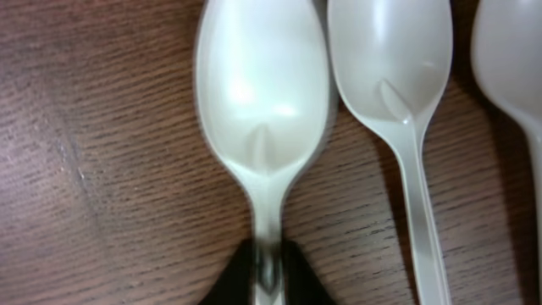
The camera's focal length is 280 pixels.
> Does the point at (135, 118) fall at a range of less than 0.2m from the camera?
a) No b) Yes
b
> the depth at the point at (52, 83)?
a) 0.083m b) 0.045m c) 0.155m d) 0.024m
a
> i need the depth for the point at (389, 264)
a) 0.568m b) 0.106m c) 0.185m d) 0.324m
b
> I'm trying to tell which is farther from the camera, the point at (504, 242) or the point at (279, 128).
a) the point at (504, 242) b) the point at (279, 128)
a
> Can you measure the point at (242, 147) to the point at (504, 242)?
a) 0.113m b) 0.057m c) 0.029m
a
